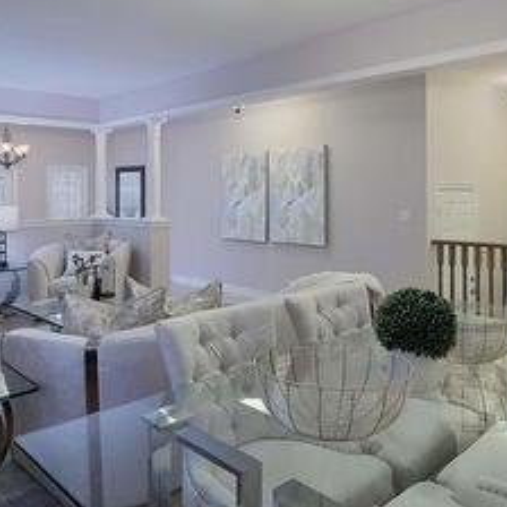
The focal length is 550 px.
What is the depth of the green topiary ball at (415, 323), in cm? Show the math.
Endpoints: (373, 323), (457, 323)
Physical size ≈ 31.5 cm
Size in pixels = 457 - 373 = 84 px
Depth = focal length · physical size / size in pixels = 550 · 31.5 / 84 = 206.2 cm
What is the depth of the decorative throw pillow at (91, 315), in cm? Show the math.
Endpoints: (62, 315), (115, 315)
Physical size ≈ 27.1 cm
Size in pixels = 115 - 62 = 53 px
Depth = focal length · physical size / size in pixels = 550 · 27.1 / 53 = 281.2 cm
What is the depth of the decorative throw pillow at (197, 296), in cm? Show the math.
Endpoints: (165, 306), (223, 291)
Physical size ≈ 31.4 cm
Size in pixels = √((223 - 165)² + (306 - 291)²) = 60 px
Depth = focal length · physical size / size in pixels = 550 · 31.4 / 60 = 287.8 cm
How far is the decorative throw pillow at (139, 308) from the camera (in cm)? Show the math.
Endpoints: (119, 313), (165, 303)
Physical size ≈ 24.8 cm
Size in pixels = √((165 - 119)² + (313 - 303)²) = 47 px
Depth = focal length · physical size / size in pixels = 550 · 24.8 / 47 = 290.2 cm
